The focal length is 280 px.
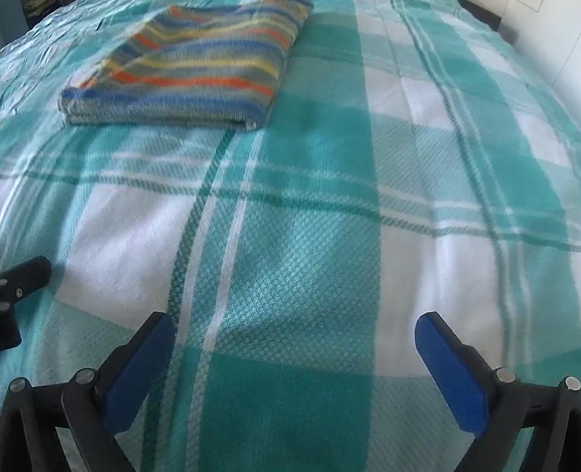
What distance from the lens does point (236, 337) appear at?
11.0 centimetres

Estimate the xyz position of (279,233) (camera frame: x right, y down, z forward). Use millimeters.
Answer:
(-5, -1, 134)

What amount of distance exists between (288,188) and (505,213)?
0.144 meters

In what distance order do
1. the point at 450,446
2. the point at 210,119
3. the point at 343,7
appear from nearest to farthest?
1. the point at 450,446
2. the point at 210,119
3. the point at 343,7

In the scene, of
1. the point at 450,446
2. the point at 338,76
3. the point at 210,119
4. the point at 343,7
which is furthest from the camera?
the point at 343,7

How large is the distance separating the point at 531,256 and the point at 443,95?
0.163 metres

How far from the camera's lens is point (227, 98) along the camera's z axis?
0.537 ft

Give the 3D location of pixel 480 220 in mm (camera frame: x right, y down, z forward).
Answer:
(116, -9, 144)

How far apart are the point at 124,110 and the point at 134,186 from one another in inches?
2.78

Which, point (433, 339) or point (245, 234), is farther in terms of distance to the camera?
point (245, 234)

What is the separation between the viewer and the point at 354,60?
0.732 feet

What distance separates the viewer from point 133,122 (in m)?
0.170

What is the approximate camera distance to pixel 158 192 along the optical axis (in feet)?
0.472

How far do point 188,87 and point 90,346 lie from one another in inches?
6.70

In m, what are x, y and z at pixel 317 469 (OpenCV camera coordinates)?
(0.011, 0.094, 0.085)

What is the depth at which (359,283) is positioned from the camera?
12.4 centimetres

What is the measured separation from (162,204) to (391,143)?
0.146 meters

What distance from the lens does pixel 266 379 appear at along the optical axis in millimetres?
102

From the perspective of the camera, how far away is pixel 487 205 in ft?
0.494

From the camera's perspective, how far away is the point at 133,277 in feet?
0.390

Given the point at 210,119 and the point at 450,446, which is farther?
the point at 210,119

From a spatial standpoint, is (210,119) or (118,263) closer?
(118,263)

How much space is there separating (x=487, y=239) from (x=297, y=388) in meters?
0.133
